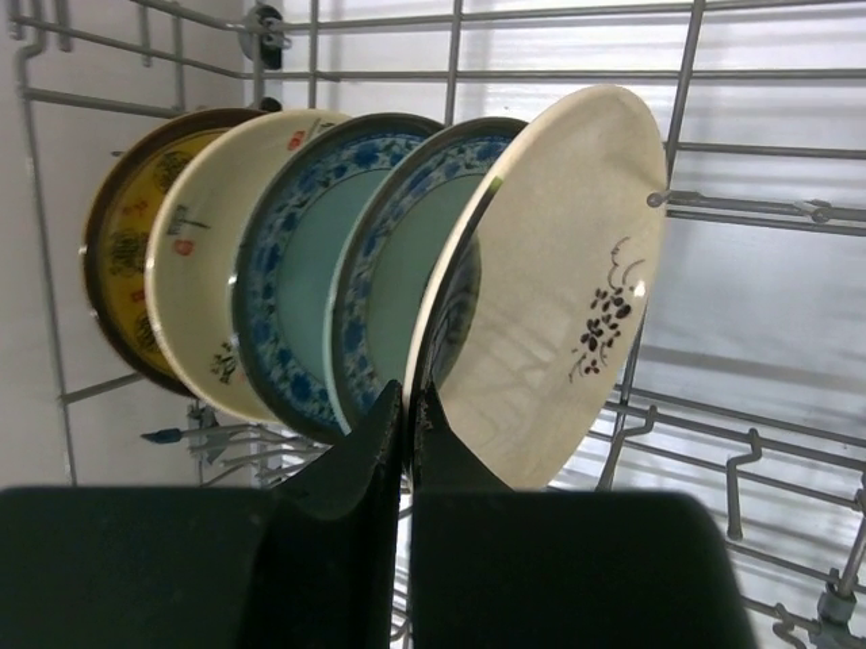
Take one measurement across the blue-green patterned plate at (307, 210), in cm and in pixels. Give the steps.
Real size ~ 12.1 cm
Opposite edges: (270, 407), (363, 116)
Apparent size = sqrt((363 - 270)**2 + (407 - 116)**2) = 305 px
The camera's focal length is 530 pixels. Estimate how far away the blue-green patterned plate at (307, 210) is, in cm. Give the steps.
Distance from the camera = focal length * real size / apparent size = 530 * 12.1 / 305 = 21.0 cm
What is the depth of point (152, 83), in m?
0.280
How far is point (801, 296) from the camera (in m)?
0.245
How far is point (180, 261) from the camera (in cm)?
22.0
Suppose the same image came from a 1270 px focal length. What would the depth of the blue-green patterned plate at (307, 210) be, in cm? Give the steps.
Distance from the camera = focal length * real size / apparent size = 1270 * 12.1 / 305 = 50.4 cm
